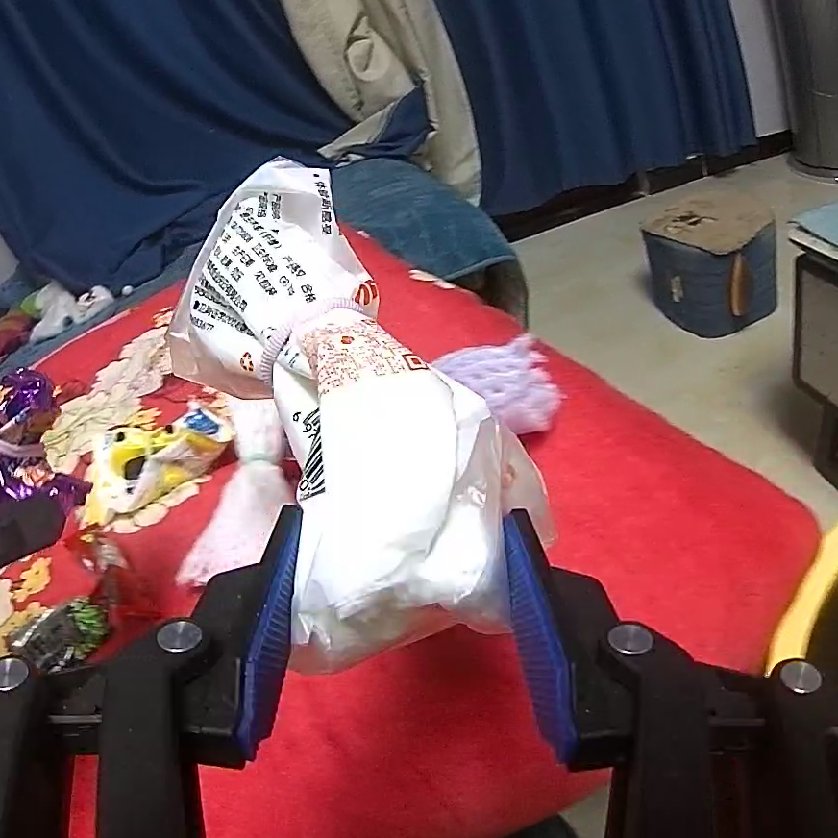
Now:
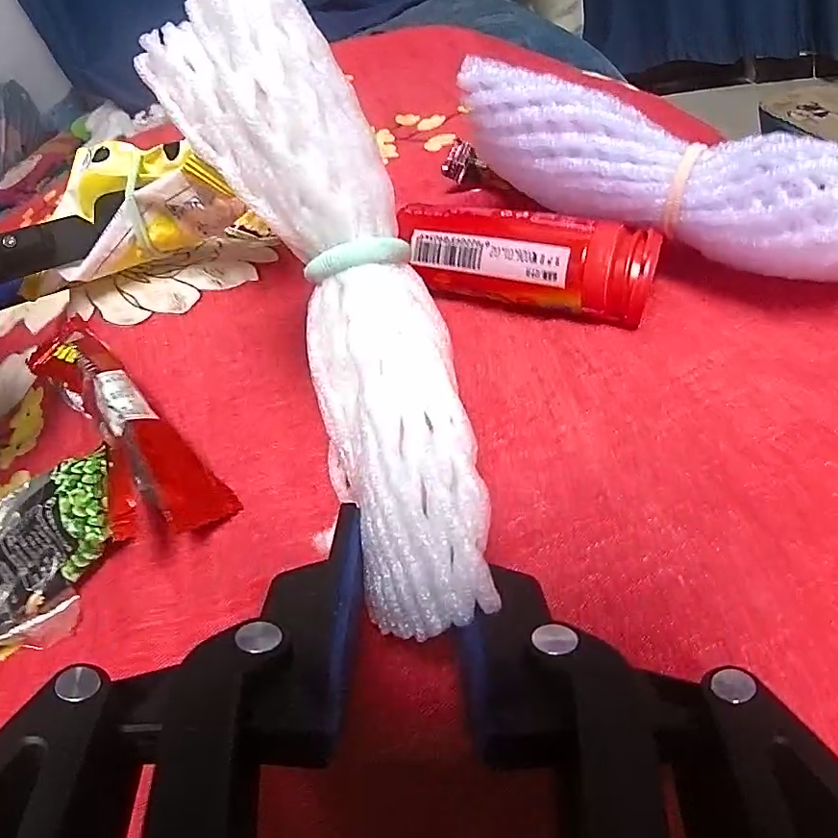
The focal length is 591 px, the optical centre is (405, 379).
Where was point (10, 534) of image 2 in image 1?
[41, 635]
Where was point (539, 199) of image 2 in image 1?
hidden
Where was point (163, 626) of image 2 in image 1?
hidden
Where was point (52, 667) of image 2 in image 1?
hidden
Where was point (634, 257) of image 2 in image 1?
hidden
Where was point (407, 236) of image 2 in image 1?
hidden
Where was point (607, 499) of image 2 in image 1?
hidden
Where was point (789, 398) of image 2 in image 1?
hidden
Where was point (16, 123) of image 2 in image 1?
out of view
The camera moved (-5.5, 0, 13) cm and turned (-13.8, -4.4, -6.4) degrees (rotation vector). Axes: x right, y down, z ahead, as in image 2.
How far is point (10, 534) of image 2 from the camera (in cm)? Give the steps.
Match in image 1: (41, 635)
Lens distortion: too large to triangulate
Depth by eye ≈ 15.3 cm
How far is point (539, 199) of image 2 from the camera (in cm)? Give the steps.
Match in image 1: hidden, so can't triangulate
Depth by eye ≈ 19.6 cm
